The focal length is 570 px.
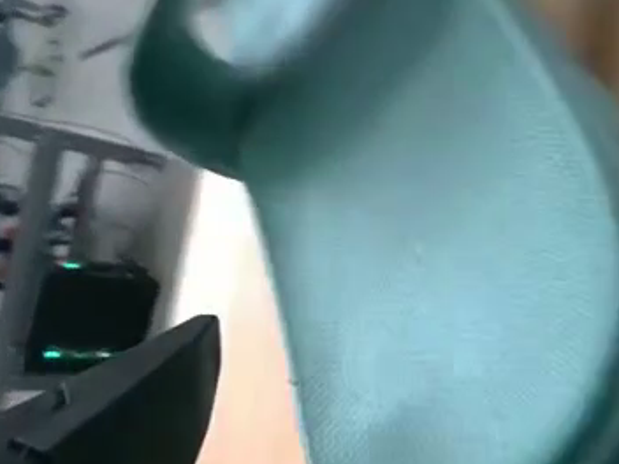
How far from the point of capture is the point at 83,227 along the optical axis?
8.807 ft

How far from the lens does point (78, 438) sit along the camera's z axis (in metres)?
0.065

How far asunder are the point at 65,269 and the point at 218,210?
2.456 meters

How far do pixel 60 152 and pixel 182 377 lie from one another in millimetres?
2800

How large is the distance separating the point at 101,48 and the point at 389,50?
384.1cm

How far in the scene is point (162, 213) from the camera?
9.398 feet

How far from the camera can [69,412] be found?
7.0 cm

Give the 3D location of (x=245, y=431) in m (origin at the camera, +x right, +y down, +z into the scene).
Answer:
(-0.024, 0.077, 0.222)

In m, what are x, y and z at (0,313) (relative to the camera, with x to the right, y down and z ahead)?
(-1.334, 0.359, 2.624)

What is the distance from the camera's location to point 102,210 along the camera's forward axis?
9.196 ft

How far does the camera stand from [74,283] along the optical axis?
2572 millimetres

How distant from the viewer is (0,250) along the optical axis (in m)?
2.785

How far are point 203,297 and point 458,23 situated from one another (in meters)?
0.194

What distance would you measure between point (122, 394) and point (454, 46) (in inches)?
3.53

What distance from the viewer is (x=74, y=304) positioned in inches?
102.85

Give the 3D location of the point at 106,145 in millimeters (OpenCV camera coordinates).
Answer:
(-974, -421, 2899)

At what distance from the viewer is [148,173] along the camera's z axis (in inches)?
114.59

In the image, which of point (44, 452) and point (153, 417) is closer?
point (44, 452)

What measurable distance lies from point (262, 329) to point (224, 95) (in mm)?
91
